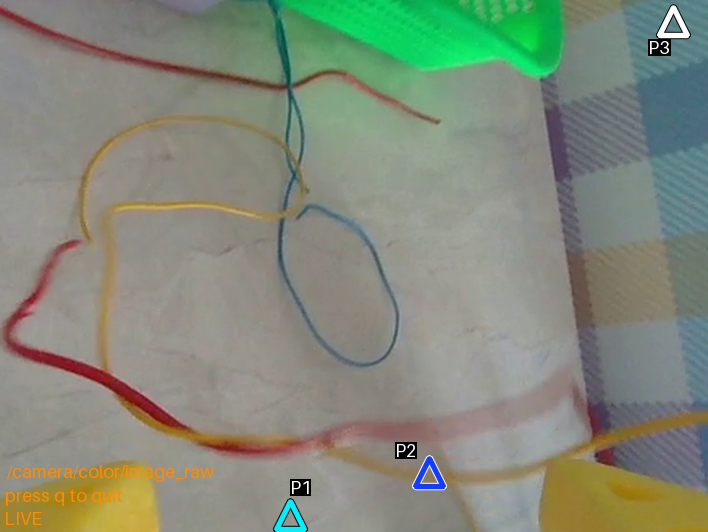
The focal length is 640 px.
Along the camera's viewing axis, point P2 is 422 millimetres out.
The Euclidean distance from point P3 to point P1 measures 645 millimetres.
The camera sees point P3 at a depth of 677 millimetres.
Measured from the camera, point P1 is 325 millimetres away.
